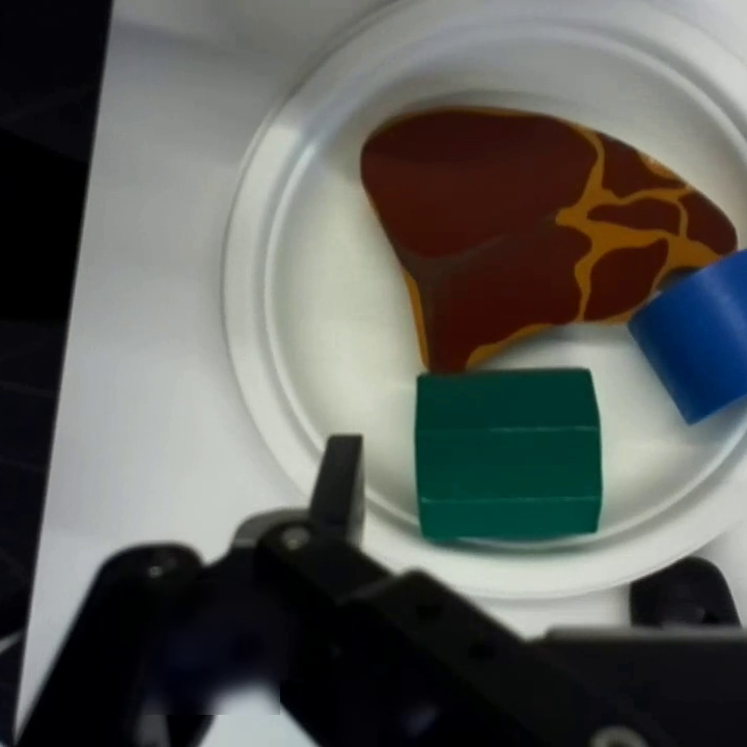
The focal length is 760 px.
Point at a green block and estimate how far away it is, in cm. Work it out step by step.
Position in the image: (510, 458)
Edge pixels: (415, 460), (601, 451)
Apparent size = sqrt((601 - 415)^2 + (460 - 451)^2) = 186 px
Real size: about 4.0 cm
Depth = focal length * real size / apparent size = 760 * 4.0 / 186 = 16.3 cm
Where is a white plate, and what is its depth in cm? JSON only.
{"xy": [249, 280], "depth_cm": 19.6}
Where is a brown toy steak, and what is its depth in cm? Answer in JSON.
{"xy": [501, 197], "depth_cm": 18.6}
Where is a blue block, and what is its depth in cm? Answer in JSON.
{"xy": [728, 334], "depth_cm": 17.0}
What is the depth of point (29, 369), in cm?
103.7
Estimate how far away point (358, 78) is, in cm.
18.9
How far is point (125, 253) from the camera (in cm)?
20.6
